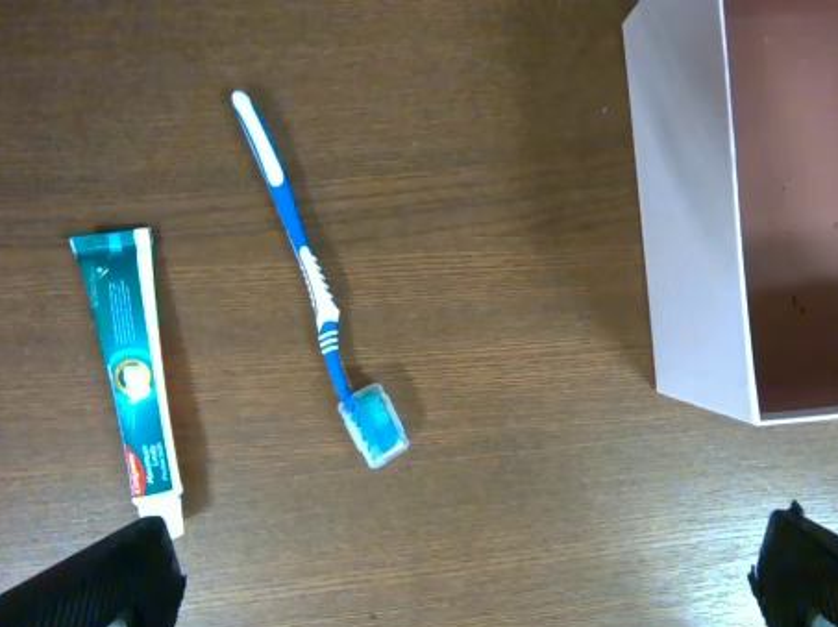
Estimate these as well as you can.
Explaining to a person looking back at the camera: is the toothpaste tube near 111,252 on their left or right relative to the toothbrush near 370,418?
right
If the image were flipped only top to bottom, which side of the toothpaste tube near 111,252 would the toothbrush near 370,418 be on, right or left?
right
